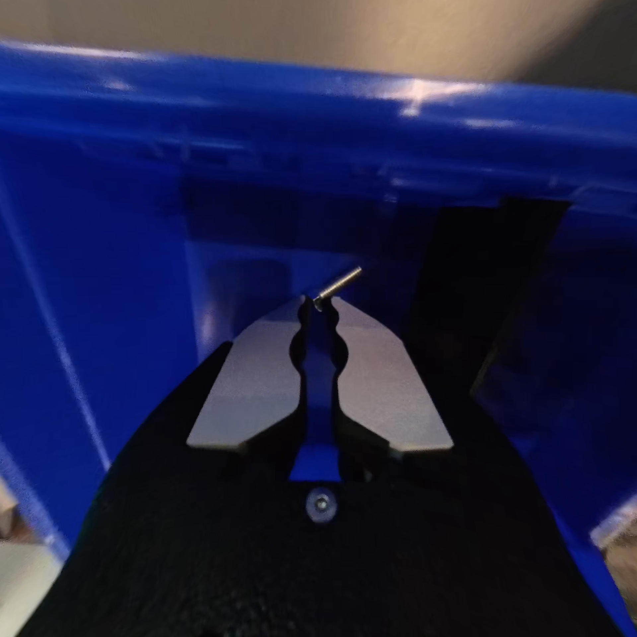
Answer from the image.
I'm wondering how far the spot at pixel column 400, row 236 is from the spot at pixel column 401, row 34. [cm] ~7.9 cm
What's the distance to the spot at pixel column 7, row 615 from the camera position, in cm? ~35.2 cm
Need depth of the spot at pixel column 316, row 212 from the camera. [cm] ~13.7 cm
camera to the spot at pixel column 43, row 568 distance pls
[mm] ~280 mm
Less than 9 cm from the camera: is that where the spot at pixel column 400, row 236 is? no
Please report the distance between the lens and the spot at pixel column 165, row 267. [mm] ~131 mm
